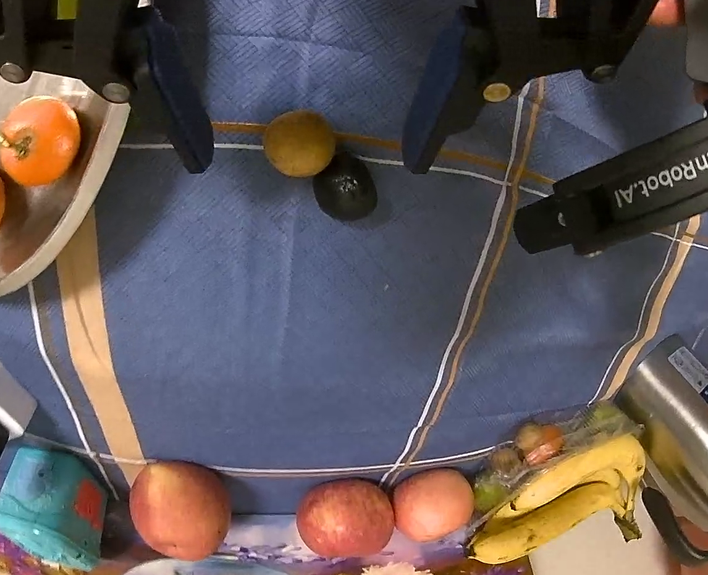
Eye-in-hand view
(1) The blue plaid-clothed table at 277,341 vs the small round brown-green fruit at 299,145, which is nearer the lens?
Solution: The small round brown-green fruit is the nearer one.
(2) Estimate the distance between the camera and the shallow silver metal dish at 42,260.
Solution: The camera is 4.4 inches from the shallow silver metal dish at 42,260.
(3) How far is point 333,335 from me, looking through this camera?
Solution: About 7.8 inches.
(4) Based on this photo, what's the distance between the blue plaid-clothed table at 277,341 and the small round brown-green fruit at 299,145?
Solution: Estimated: 4.1 inches.
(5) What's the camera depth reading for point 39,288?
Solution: Somewhere near 5.7 inches.
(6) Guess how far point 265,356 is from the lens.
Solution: About 7.7 inches.
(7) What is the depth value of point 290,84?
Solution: Around 5.2 inches.
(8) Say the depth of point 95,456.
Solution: It's roughly 8.6 inches from the lens.
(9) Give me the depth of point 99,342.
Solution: Around 6.5 inches.
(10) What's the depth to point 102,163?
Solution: Estimated at 4.0 inches.
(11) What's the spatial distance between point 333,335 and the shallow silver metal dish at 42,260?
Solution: Straight line: 5.7 inches.
